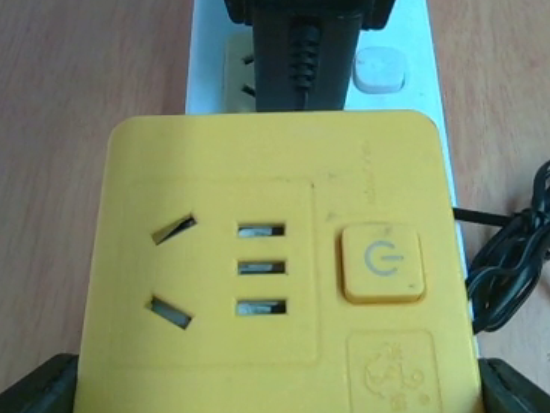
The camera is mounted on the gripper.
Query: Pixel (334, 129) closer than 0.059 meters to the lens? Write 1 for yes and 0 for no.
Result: 0
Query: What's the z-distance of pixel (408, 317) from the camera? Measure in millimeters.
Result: ~90 millimeters
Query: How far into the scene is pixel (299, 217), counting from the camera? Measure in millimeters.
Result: ~96 millimeters
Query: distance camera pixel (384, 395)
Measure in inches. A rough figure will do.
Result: ~3 inches
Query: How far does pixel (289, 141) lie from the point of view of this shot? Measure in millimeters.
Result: ~102 millimeters
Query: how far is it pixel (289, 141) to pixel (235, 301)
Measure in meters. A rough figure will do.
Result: ~0.03 meters
